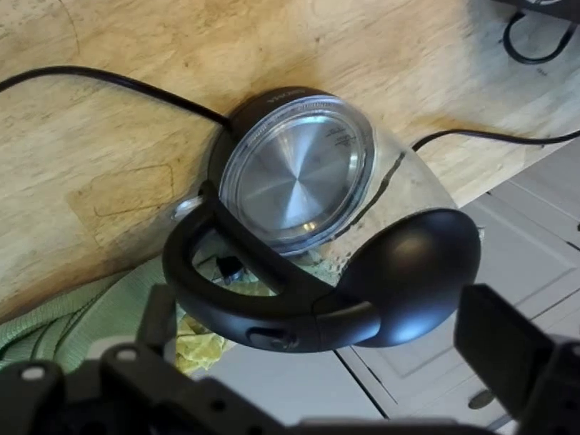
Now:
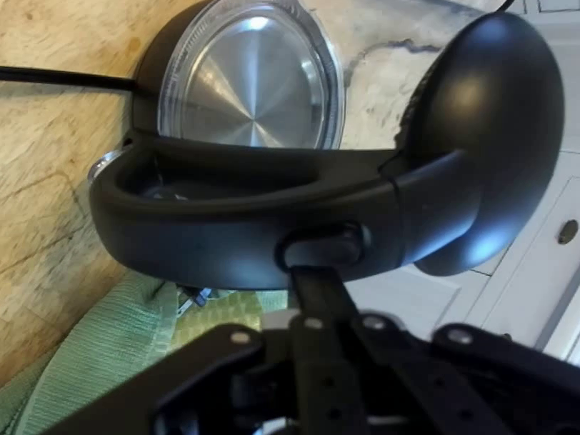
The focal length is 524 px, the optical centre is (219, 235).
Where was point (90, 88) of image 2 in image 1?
[207, 118]
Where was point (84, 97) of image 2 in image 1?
[201, 122]
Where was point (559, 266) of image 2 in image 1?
hidden
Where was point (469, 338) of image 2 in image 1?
on the gripper
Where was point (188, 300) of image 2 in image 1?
[219, 276]
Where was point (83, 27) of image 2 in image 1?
[218, 78]
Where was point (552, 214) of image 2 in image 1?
out of view
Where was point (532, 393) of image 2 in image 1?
on the gripper
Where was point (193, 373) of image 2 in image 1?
on the gripper
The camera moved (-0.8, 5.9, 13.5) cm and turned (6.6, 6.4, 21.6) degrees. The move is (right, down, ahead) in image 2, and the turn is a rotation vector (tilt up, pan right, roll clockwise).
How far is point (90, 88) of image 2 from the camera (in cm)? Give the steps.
Match in image 1: (207, 118)
Lens distortion: small
Corrected for the turn = (207, 118) rotated by (-6.6, -6.4, -21.6) degrees = (119, 201)
Disparity in y = 201 - 88 = 113 px
Pixels from centre = 201 - 235 = -34 px
Depth = (focal length * move down - pixels from centre * move ahead) / disparity = (524 * 5.9 - (-34) * 13.5) / 113 = (3091.6 - (-459)) / 113 = 3550.6 / 113 = 31.4 cm
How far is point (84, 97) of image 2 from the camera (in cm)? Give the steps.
Match in image 1: (201, 122)
Lens distortion: small
Corrected for the turn = (201, 122) rotated by (-6.6, -6.4, -21.6) degrees = (115, 207)
Disparity in y = 207 - 97 = 110 px
Pixels from centre = 207 - 235 = -28 px
Depth = (focal length * move down - pixels from centre * move ahead) / disparity = (524 * 5.9 - (-28) * 13.5) / 110 = (3091.6 - (-378)) / 110 = 3469.6 / 110 = 31.5 cm
